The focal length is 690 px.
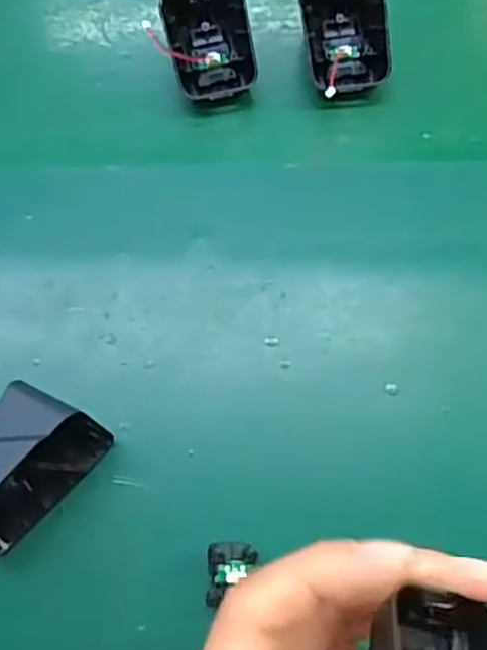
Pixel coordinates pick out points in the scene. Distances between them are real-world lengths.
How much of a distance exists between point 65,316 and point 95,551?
107 mm

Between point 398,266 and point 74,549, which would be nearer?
point 74,549

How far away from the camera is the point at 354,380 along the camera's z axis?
315 mm

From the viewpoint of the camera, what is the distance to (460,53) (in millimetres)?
985

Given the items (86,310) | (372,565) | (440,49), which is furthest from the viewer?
(440,49)

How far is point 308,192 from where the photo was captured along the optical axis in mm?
347

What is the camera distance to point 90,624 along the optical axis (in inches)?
11.54

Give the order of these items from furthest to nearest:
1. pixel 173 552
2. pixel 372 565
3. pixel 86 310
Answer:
pixel 86 310 > pixel 173 552 > pixel 372 565

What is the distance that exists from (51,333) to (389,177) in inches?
7.27

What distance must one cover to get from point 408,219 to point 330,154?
54 mm

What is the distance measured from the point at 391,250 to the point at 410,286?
0.80 inches

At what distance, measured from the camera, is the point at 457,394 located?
311 millimetres

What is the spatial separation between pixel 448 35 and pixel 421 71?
0.205 ft

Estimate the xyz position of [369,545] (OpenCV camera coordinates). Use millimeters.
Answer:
(33, 58, 186)

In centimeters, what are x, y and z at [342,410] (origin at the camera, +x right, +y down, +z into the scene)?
(4.4, 3.8, 31.1)

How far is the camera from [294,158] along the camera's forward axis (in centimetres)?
35.5

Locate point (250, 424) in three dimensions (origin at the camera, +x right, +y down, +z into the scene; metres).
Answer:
(0.003, 0.044, 0.310)

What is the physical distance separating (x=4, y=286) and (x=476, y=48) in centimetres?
86.3

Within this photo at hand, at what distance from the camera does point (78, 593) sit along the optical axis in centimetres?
29.5

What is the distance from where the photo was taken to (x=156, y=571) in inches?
11.59

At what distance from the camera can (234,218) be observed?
1.125ft

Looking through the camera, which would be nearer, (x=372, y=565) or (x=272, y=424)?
(x=372, y=565)

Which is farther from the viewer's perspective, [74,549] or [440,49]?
[440,49]
